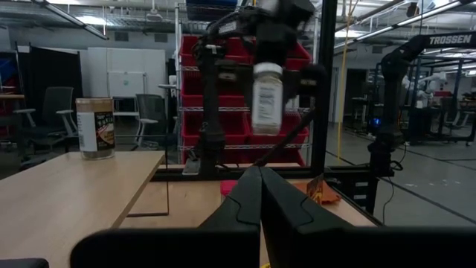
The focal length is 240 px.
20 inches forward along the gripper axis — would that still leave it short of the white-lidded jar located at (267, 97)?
No

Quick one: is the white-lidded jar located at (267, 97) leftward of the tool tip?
No

